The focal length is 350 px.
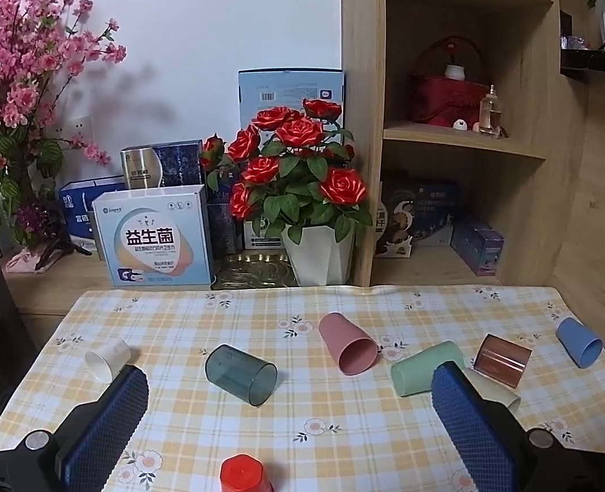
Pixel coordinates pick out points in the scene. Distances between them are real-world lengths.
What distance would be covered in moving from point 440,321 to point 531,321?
239mm

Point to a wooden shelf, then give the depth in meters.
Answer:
(462, 142), 0.630 meters

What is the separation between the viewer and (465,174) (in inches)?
40.19

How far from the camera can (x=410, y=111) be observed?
0.872 meters

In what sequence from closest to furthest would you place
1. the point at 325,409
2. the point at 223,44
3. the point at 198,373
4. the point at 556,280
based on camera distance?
the point at 325,409 → the point at 198,373 → the point at 556,280 → the point at 223,44

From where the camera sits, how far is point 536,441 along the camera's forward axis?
0.064m

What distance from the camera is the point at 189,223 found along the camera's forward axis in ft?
2.529

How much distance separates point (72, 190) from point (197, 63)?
0.535 meters

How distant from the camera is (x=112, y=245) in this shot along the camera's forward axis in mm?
777

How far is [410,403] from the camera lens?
1.603ft

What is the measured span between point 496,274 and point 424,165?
38.6 cm

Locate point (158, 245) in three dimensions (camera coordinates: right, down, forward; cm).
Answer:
(-34.0, -0.5, 78.8)

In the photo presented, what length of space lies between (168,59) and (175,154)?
32.3 cm

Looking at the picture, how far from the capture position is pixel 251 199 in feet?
2.141

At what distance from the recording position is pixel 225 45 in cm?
85.3

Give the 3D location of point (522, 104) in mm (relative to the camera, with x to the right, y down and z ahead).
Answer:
(549, -358, 702)

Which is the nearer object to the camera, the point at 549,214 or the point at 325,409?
the point at 325,409

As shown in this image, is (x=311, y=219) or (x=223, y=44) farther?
(x=223, y=44)
